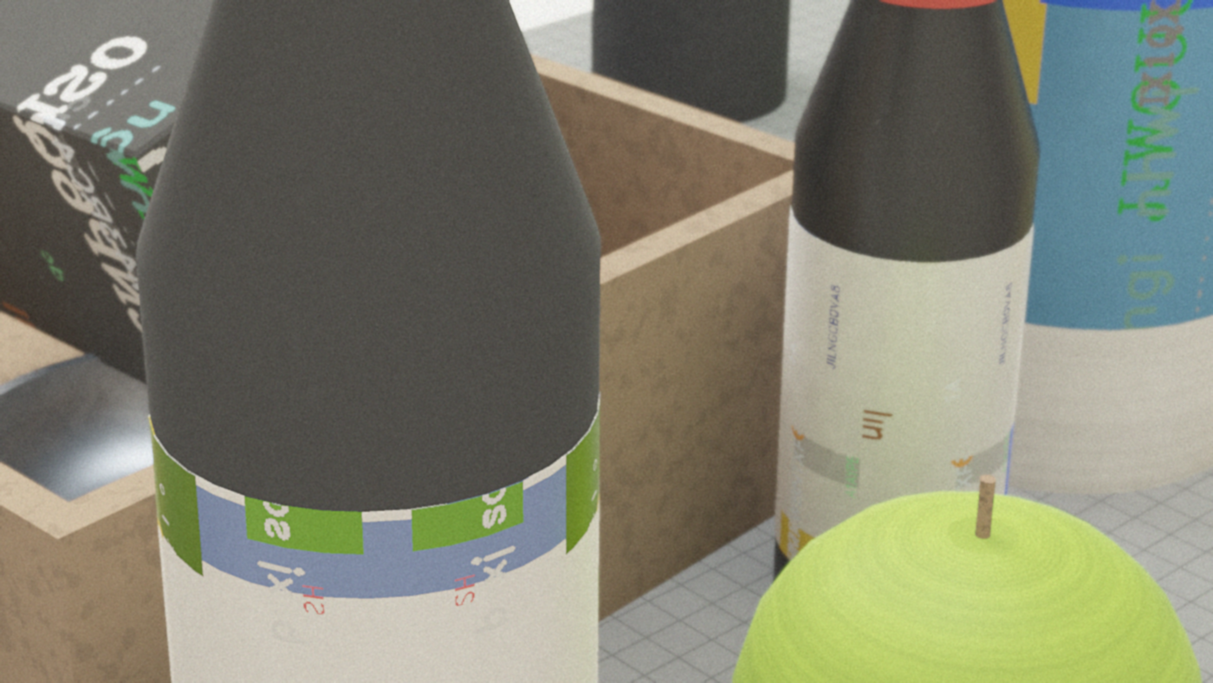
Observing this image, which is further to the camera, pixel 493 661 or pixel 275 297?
pixel 493 661

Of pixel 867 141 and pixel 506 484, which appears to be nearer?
pixel 506 484

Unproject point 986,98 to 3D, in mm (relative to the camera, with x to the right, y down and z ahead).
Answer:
(67, -43, 426)

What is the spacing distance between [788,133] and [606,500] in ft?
0.859

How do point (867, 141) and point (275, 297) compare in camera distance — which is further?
point (867, 141)

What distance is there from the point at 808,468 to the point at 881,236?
0.054 meters

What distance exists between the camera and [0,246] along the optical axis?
1.703 ft

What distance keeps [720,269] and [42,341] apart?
0.626 feet

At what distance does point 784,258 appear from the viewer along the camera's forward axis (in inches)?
19.32

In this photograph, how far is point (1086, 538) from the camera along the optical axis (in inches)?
15.14

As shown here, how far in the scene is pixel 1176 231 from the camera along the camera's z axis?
0.502 metres

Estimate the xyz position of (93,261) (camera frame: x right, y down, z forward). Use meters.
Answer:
(-0.102, -0.016, 0.480)

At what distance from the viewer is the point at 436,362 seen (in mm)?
291

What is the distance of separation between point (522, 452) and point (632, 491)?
174mm

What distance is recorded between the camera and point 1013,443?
0.526 metres

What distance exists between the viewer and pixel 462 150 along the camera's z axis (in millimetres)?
289

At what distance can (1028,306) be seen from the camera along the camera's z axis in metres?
0.511

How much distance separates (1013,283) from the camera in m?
0.443

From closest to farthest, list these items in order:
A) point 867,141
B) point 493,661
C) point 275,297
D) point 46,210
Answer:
1. point 275,297
2. point 493,661
3. point 867,141
4. point 46,210

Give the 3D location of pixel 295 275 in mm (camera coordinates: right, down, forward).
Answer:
(-37, -8, 288)

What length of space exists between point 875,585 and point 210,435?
0.119 metres

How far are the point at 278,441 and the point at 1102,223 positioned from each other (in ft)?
0.823

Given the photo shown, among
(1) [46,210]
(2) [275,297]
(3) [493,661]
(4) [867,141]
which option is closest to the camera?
(2) [275,297]
